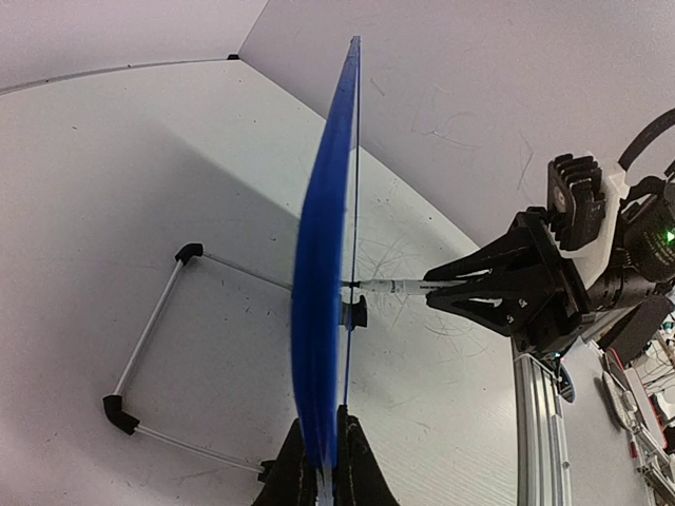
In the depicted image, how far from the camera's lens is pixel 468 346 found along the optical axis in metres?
0.419

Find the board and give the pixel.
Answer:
[321,264]

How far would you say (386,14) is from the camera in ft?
1.920

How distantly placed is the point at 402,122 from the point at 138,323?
0.607 metres

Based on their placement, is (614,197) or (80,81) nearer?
(614,197)

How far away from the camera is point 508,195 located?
65.6 centimetres

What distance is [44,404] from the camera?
5.66 inches

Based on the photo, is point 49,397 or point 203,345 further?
point 203,345

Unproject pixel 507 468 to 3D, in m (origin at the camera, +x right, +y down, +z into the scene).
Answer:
(0.193, 0.238, 0.302)

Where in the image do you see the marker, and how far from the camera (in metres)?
(396, 286), 0.231 metres

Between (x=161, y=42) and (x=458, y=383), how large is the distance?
2.150 feet

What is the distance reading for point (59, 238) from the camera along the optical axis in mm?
215

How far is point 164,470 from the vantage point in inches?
6.34

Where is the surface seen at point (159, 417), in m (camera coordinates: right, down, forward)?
(-0.101, 0.102, 0.182)

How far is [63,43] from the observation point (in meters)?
0.319

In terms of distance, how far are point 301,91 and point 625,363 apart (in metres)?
1.525

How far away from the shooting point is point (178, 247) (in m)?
0.280

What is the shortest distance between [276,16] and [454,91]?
40.1 centimetres

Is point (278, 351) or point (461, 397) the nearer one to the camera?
point (278, 351)
